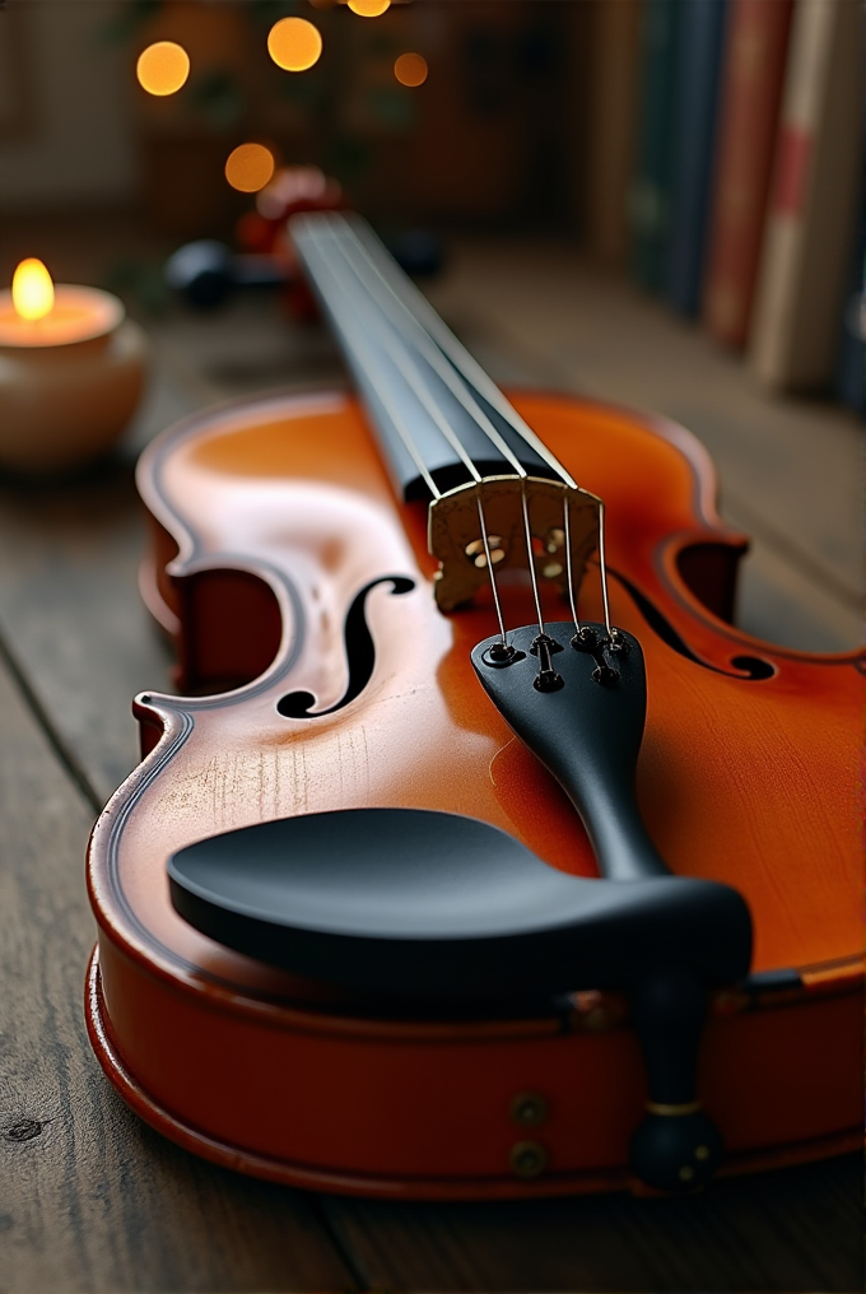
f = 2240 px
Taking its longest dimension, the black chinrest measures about 12.7 centimetres.
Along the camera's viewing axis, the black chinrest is 49.2 centimetres out.
